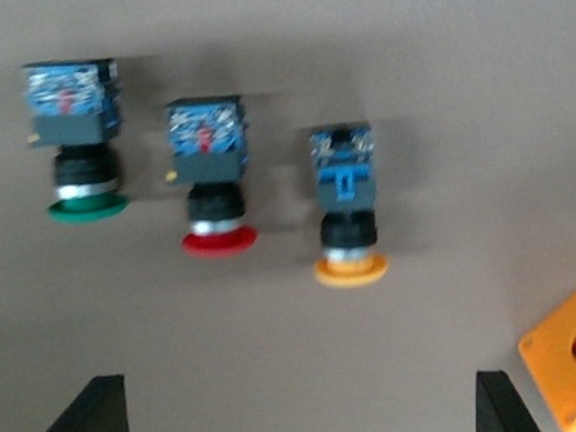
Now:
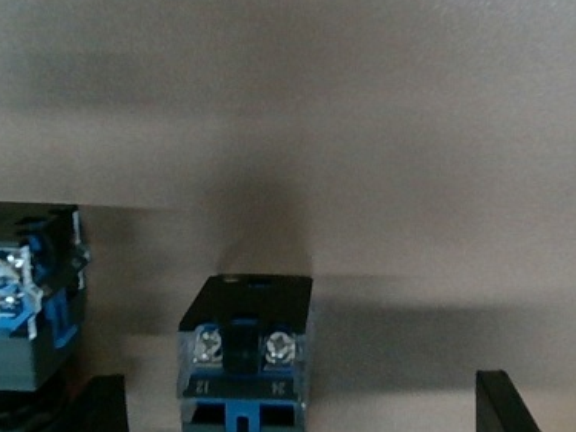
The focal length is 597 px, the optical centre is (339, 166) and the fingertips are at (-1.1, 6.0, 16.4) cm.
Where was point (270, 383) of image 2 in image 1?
[357, 157]
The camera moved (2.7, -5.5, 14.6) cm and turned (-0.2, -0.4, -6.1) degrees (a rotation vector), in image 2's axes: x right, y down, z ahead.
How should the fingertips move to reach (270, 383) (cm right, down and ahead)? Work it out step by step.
In image 1: (357, 157)
Lens distortion: small
Corrected for the turn = (357, 157) rotated by (0.2, 0.4, 6.1) degrees = (362, 157)
Disparity in y = 157 - 383 = -226 px
Pixels from centre = 157 - 166 = -9 px
Depth = (focal length * move down - pixels from centre * move ahead) / disparity = (597 * (-5.5) - (-9) * 14.6) / (-226) = (-3283.5 - (-131.4)) / (-226) = -3152.1 / (-226) = 13.9 cm
Right of the camera = (x - centre x) * depth / focal length = (270 - 339) * 13.9 / 597 = -1.6 cm
Down from the camera = (y - centre y) * depth / focal length = (383 - 166) * 13.9 / 597 = 5.1 cm
From the fingertips = (right, down, depth) - fingertips = (-1.6, 5.1, 13.9) - (-1.1, 6.0, 16.4) = (-0.5, -0.9, -2.5) cm
Between the fingers? maybe
